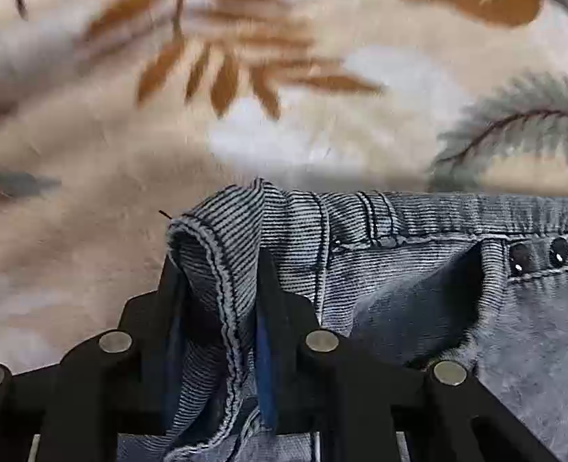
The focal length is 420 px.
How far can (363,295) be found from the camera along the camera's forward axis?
0.140m

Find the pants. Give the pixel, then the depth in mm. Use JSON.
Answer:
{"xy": [545, 319], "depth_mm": 168}

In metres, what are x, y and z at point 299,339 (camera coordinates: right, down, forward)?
(0.004, 0.022, 0.083)

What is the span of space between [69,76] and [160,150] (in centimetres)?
5.1

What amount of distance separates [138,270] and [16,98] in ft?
0.292

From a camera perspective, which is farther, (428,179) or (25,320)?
(428,179)

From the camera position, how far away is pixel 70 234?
147 millimetres

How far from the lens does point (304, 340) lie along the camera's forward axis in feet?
0.266

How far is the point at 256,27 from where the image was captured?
0.177 meters

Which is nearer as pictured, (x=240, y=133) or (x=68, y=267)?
(x=68, y=267)

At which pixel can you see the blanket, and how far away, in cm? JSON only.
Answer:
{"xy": [31, 113], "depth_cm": 14.5}

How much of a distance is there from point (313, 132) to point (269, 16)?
61mm

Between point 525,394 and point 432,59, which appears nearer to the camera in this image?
point 525,394

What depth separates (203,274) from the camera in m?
0.103

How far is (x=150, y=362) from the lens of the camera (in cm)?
7.4

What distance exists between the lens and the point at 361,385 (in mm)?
69

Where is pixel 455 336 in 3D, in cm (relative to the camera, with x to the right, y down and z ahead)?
(6.5, 4.2, 14.8)

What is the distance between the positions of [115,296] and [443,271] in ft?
0.398

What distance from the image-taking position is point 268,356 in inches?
3.19
